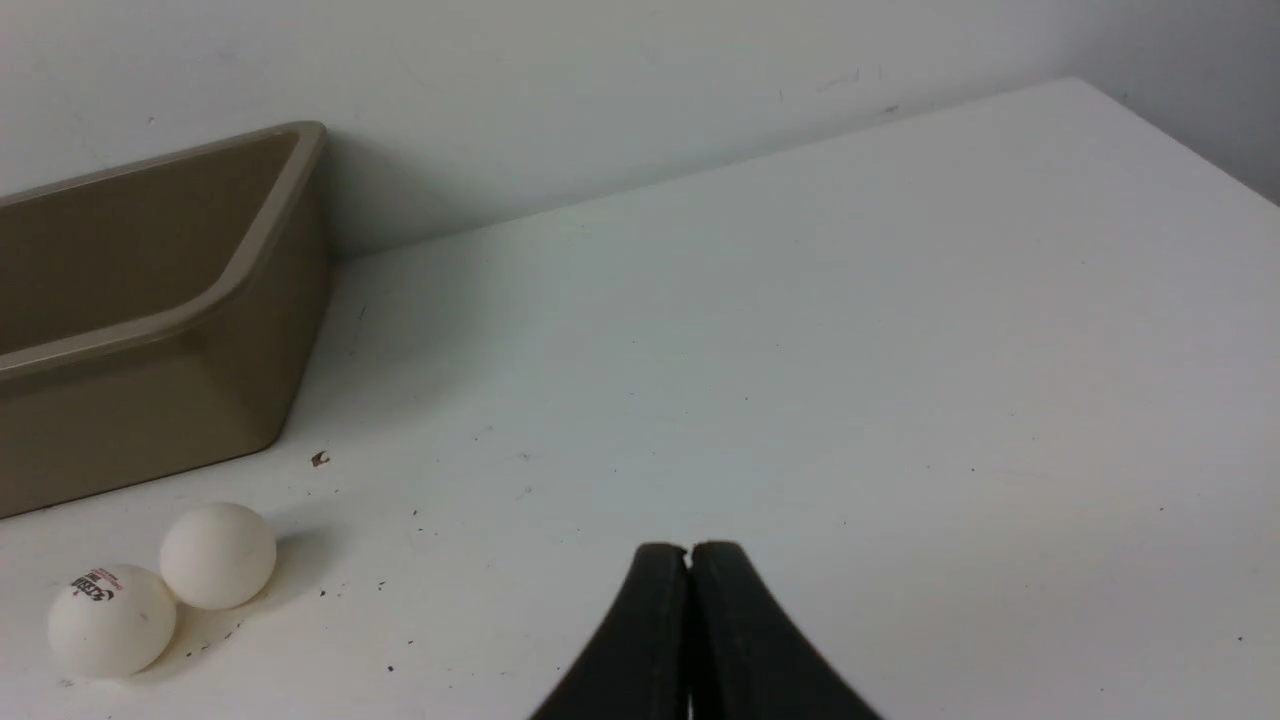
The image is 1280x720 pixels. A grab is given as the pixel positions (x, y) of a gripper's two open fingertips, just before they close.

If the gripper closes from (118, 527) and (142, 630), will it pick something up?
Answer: No

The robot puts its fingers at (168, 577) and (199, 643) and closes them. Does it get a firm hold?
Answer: Yes

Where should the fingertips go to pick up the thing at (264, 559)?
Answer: [[62, 682], [287, 530]]

